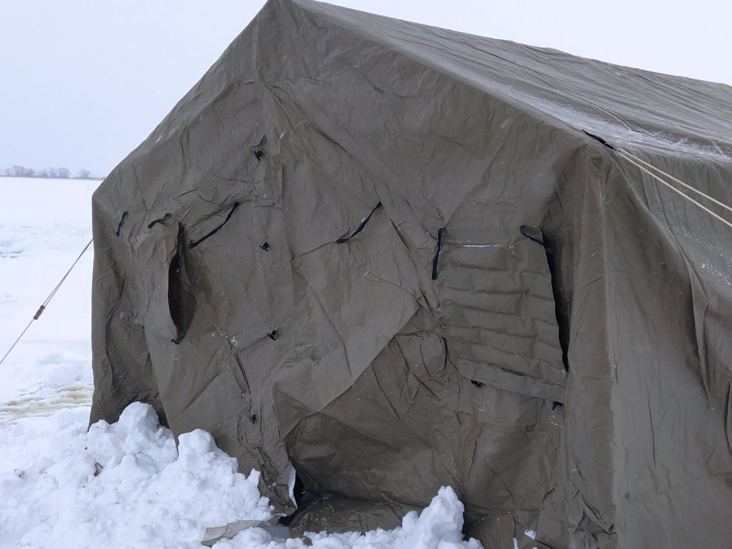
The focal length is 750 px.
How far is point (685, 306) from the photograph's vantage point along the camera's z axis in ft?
9.54

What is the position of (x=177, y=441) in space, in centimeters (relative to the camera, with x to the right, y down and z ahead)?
(-110, 97, 438)

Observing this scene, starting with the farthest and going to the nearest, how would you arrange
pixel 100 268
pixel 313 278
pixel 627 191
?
pixel 100 268, pixel 313 278, pixel 627 191

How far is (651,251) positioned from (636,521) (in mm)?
1044

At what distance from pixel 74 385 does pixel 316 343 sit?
164 inches

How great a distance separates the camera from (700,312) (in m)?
2.90

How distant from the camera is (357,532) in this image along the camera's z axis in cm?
362

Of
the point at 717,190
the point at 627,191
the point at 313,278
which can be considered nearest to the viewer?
the point at 627,191

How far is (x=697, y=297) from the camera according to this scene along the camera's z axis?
288 centimetres

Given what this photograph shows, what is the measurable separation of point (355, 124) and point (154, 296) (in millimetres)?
1691

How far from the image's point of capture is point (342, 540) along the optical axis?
3571 millimetres

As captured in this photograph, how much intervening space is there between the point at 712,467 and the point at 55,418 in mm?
4020

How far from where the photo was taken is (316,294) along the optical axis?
3.86 meters

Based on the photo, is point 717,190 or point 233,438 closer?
point 717,190

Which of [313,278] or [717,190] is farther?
[313,278]

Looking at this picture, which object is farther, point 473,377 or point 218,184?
point 218,184

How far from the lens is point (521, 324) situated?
10.0 ft

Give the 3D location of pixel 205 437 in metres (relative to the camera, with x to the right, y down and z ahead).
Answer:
(-0.91, 0.93, 4.26)

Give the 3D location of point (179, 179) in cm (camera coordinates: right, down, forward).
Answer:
(-106, -53, 444)

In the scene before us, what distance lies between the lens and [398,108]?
3449mm

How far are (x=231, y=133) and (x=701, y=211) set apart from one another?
2.44 m

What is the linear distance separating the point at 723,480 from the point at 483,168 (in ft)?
5.46

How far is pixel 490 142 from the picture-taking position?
3126 millimetres
